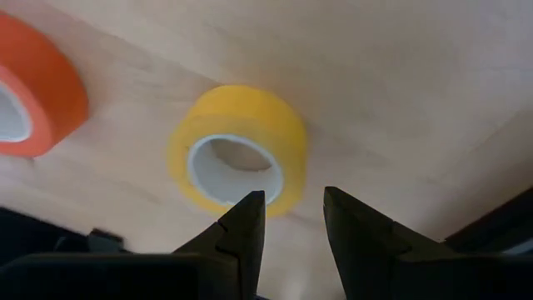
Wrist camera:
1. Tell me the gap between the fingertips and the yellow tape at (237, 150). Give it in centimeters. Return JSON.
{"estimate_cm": 4.5}
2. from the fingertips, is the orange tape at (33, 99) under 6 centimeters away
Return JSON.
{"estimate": false}
